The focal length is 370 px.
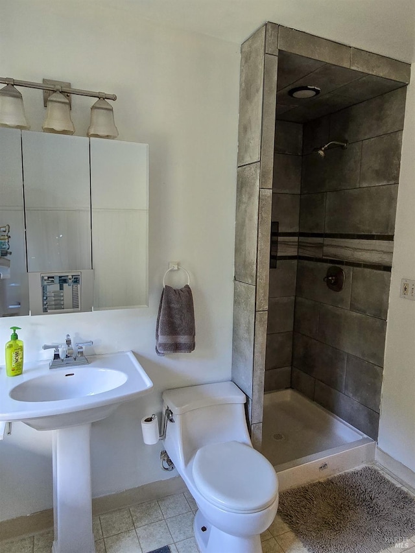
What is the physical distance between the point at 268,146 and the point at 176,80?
580 mm

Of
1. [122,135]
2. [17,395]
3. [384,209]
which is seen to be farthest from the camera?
[384,209]

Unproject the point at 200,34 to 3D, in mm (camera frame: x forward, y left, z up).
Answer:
(1871, 38, 1241)

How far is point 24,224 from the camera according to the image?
160 cm

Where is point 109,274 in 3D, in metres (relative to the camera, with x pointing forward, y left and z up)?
(1.78, 0.48, 0.01)

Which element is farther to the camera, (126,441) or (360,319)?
(360,319)

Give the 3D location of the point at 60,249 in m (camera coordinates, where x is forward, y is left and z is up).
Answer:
(1.67, 0.67, 0.12)

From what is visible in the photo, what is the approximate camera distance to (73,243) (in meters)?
1.69

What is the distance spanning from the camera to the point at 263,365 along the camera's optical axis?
198 cm

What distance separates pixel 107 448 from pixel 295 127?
2.62 meters

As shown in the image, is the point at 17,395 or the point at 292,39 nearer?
the point at 17,395

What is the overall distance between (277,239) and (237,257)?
0.97m

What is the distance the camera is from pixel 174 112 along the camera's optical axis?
6.15 ft

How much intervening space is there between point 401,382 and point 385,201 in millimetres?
1121

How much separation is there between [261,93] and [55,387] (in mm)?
1696

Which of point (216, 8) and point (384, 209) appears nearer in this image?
point (216, 8)

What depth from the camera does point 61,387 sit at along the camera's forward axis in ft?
5.42

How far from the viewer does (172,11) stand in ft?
5.54

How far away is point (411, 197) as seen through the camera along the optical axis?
2137mm

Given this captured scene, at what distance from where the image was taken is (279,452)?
97.7 inches

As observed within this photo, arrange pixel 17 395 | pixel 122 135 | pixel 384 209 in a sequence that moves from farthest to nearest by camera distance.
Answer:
pixel 384 209
pixel 122 135
pixel 17 395

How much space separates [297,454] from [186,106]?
2267mm

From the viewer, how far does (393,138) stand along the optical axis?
87.6 inches
